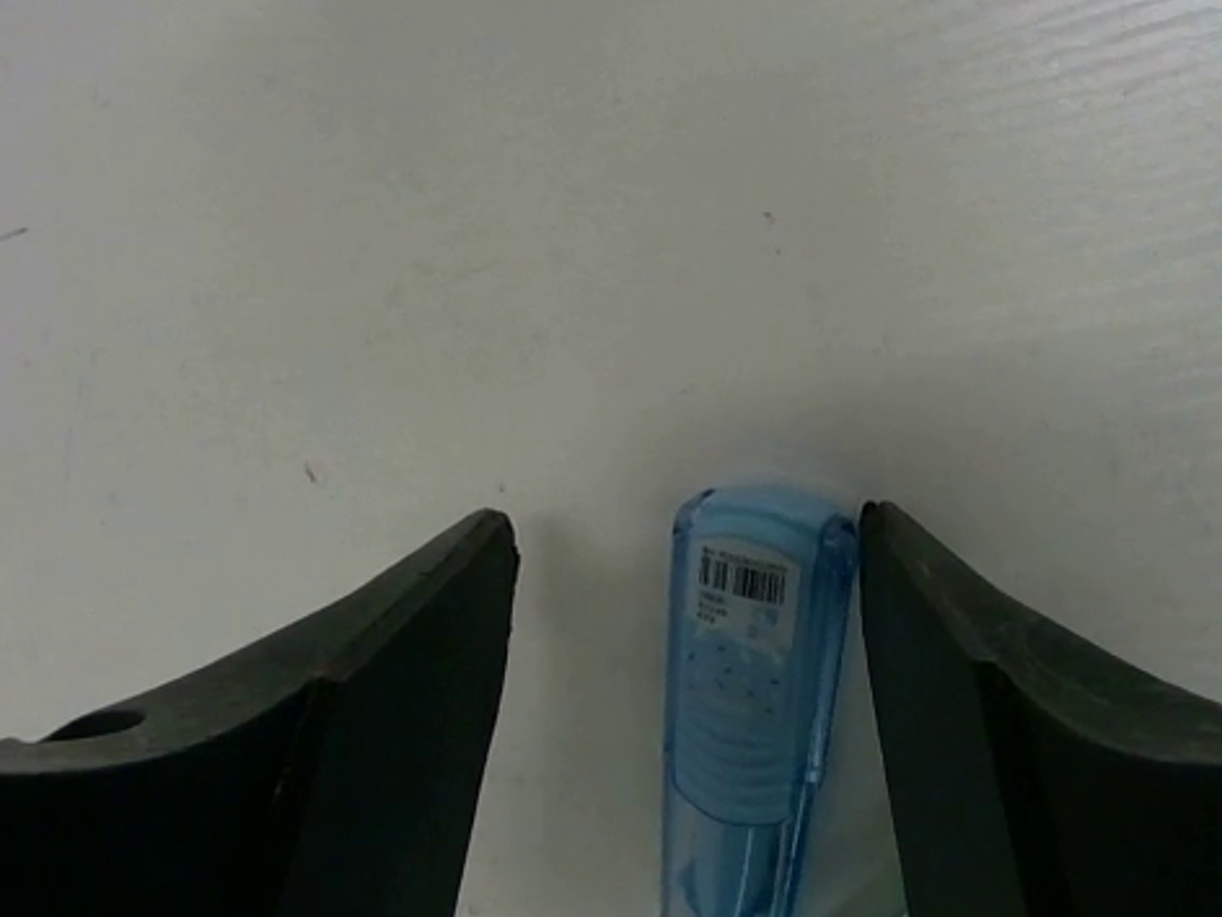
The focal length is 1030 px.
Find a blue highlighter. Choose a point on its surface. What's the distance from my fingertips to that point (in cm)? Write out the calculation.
Where the fingertips would meet: at (686, 528), depth: about 14.9 cm
Blue highlighter: at (759, 555), depth: about 13.8 cm
Forward = object depth - fingertip depth = 13.8 - 14.9 = -1.1 cm
Right of the fingertips: about 1.0 cm
Down from the fingertips: about 0.2 cm
Total distance = sqrt(forward^2 + right^2 + down^2) = sqrt((-1.1)^2 + 1.0^2 + 0.2^2) = 1.5 cm
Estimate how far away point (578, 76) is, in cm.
15.7
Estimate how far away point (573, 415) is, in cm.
16.5
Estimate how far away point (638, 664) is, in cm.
16.8
